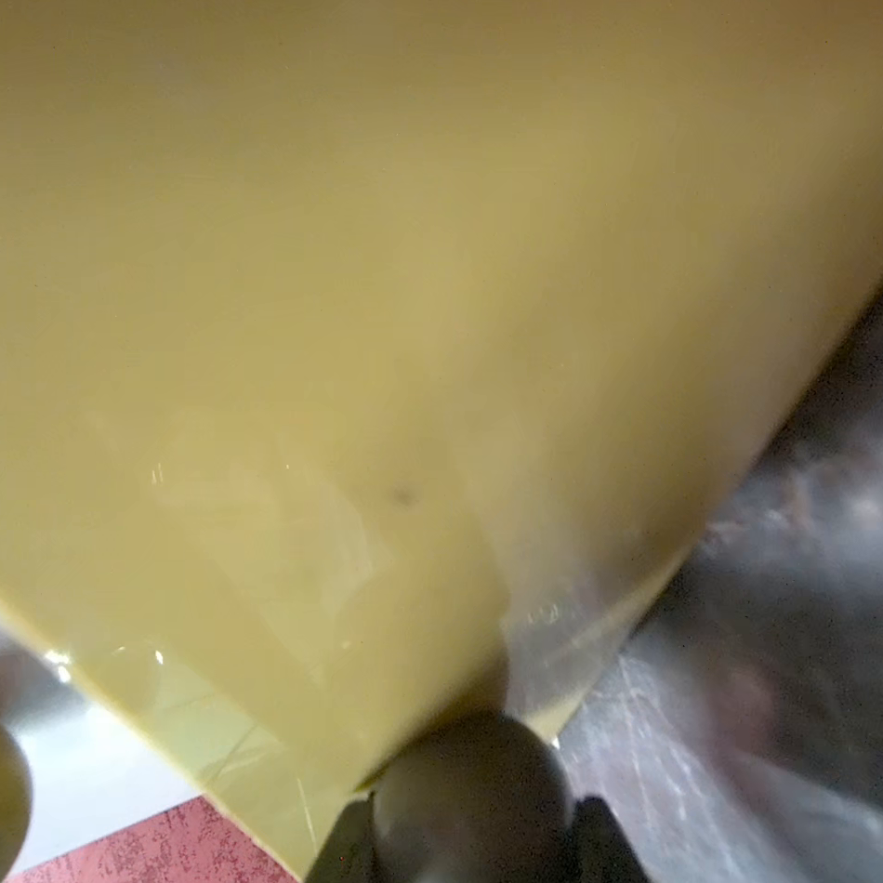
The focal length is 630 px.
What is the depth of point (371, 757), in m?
0.09
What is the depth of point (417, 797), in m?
0.08
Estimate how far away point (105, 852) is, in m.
0.62
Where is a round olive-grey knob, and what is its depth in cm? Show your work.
Pixel: (473, 808)
Opposite edges: (382, 879), (569, 794)
Apparent span = √((569 - 382)² + (879 - 794)²) = 205 px
Actual span ≈ 2.6 cm
Distance = focal length · actual span / apparent span = 630 · 2.6 / 205 = 8.0 cm
